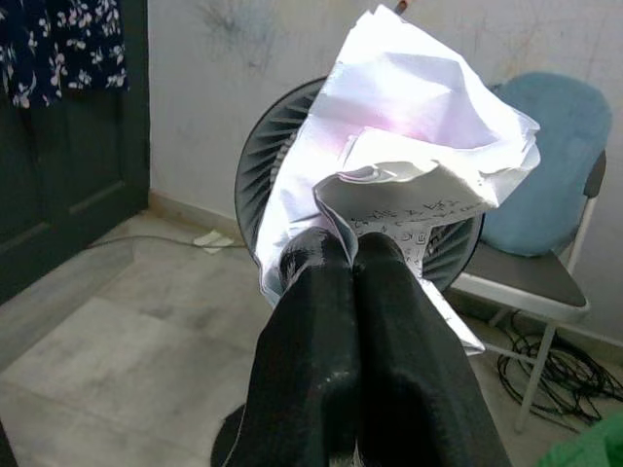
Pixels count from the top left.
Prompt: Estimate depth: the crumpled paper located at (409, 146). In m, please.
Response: Around 0.099 meters

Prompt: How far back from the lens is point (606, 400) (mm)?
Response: Around 1062 millimeters

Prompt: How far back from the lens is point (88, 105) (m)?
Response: Around 1.041 meters

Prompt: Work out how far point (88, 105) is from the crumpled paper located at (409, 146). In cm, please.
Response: Around 116.2 centimeters

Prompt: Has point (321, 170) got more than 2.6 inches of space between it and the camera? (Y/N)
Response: Y

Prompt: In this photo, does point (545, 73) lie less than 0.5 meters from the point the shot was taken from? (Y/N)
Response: N

